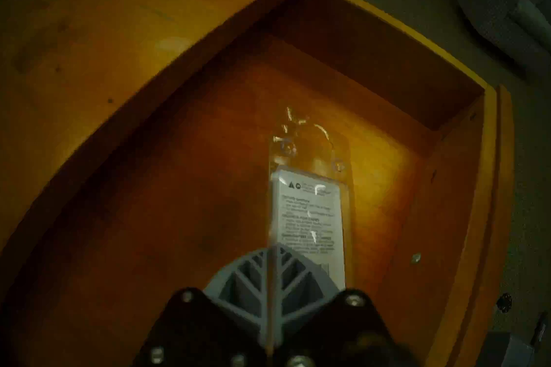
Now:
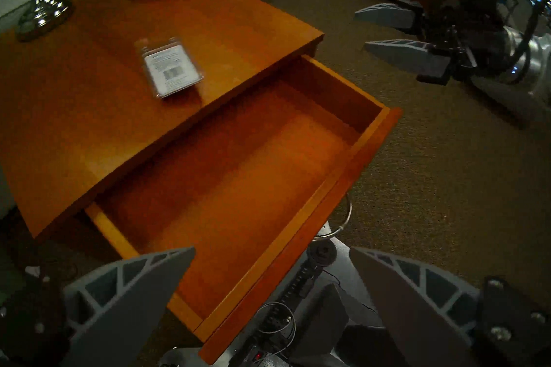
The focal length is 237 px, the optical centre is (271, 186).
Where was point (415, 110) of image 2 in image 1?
hidden
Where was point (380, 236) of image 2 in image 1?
hidden
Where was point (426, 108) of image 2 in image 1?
hidden
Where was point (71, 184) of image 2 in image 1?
out of view
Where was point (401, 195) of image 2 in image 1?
hidden
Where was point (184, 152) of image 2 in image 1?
[93, 233]
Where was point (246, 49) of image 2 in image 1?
out of view
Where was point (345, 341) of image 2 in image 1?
out of view
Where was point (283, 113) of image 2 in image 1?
[289, 103]
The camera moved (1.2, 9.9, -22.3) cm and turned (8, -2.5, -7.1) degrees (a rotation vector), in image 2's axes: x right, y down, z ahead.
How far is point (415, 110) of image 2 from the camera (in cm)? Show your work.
Match in image 1: hidden, so can't triangulate
Estimated depth ≈ 133.7 cm
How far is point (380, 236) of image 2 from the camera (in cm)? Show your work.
Match in image 1: hidden, so can't triangulate
Estimated depth ≈ 93.3 cm
